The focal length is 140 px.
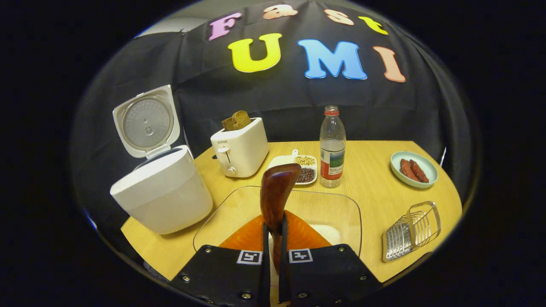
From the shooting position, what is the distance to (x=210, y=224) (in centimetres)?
26.9

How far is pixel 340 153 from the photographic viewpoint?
0.921 feet

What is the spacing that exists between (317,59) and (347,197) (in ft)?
2.336

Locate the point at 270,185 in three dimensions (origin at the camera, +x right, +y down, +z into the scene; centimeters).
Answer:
(-0.3, 2.3, 9.3)

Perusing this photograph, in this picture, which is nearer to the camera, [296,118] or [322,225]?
[322,225]

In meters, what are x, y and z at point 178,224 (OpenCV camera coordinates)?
(-0.222, 0.180, 0.218)

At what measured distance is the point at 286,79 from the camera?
1.989 feet

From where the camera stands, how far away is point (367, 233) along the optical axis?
0.596 feet

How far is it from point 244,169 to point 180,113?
83.8cm

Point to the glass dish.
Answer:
(341, 204)

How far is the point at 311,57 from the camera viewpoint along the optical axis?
51.2cm

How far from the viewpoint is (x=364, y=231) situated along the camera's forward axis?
0.619 ft

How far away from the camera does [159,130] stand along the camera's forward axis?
33.6 cm

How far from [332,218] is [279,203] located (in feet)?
0.722

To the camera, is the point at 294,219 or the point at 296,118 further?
the point at 296,118

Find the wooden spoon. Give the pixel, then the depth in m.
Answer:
[275,194], 0.095 m

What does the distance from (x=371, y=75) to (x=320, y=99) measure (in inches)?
13.87

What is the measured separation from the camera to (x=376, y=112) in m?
0.544
